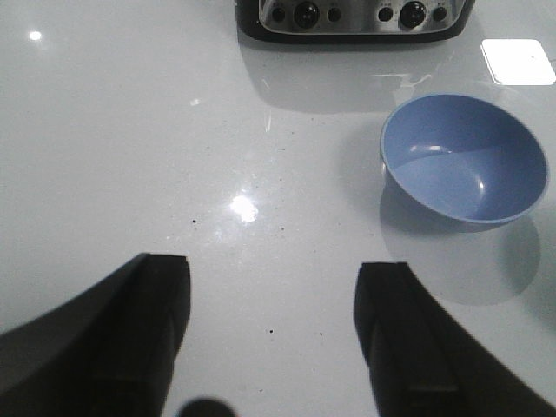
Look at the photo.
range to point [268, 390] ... 303 millimeters
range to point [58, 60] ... 483 millimeters
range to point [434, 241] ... 371 millimeters
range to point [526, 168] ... 363 millimeters
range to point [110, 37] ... 507 millimeters
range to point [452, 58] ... 500 millimeters
